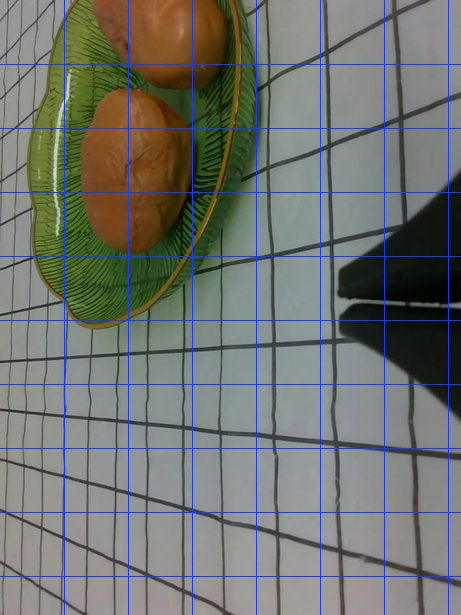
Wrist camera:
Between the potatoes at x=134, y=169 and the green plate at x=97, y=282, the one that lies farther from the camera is the green plate.
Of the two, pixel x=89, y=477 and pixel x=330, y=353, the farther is pixel x=89, y=477.
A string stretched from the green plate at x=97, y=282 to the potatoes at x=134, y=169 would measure 0.127 m.
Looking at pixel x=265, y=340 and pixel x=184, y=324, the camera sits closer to pixel x=265, y=340.
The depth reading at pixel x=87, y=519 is 0.442 m.
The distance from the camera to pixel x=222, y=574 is 0.323 m.
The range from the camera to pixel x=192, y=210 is 0.362 m.
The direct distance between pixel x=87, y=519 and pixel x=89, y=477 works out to 0.032 m.
